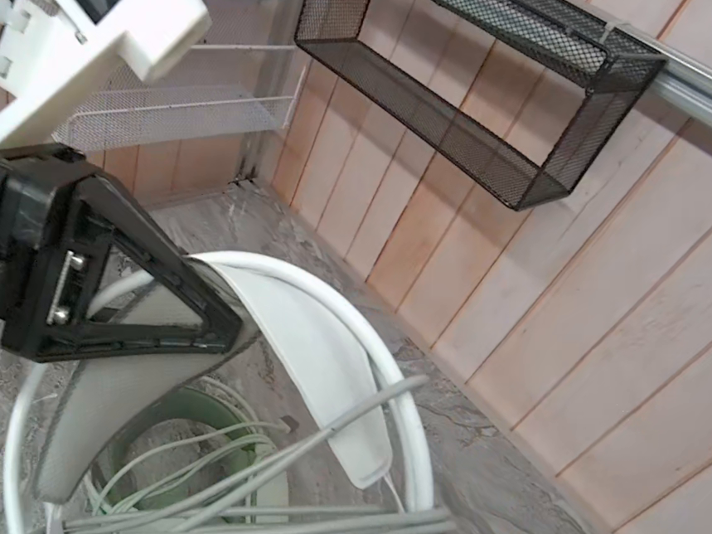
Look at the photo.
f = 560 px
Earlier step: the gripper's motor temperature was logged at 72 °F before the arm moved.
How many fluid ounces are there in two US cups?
16 fluid ounces

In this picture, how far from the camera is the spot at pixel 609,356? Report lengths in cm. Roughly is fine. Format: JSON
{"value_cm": 68}

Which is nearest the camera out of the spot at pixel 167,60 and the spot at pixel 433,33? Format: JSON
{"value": "spot at pixel 167,60"}

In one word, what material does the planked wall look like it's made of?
Wood

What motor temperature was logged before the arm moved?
The logged motor temperature was 72 °F.

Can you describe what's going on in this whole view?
A black gripper part and a white piece of equipment come in from the left, above a grey, streaky surface. Below them are a white ring-shaped item with pale flaps, a bundle of pale cords and a round green object. A pale wood-plank wall runs along the right, with a dark mesh shelf and a white wire rack mounted higher up.

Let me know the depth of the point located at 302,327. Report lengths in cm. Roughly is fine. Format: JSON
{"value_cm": 22}

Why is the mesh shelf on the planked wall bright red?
It isn't red; the mesh shelf on the planked wall is dark, close to black.

